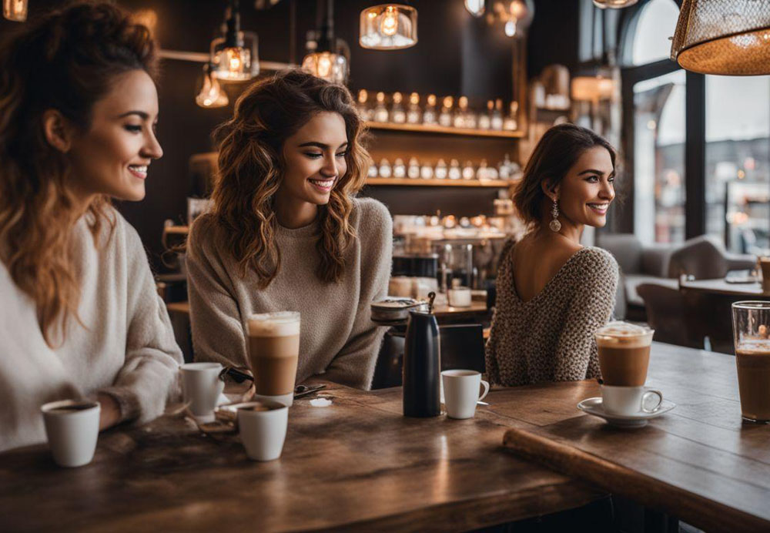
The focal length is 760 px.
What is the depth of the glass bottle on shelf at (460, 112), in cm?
832.8
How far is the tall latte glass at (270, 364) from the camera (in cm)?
161.4
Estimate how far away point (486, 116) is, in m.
8.500
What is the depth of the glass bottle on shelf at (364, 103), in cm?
766.0
